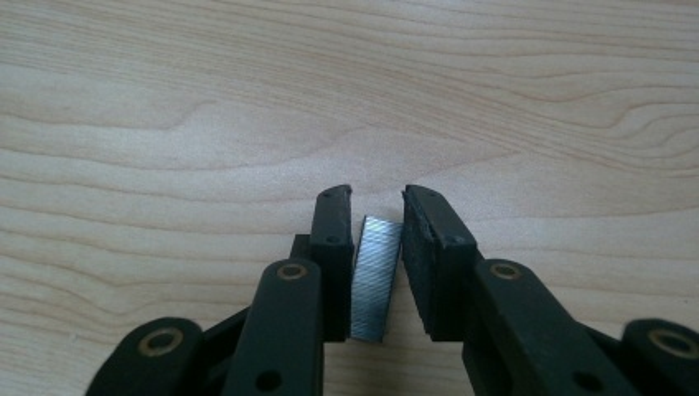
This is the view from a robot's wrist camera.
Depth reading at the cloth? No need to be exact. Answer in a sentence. I don't see the cloth anywhere in the frame.
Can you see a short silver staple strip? yes
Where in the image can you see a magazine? There isn't a magazine in this view.
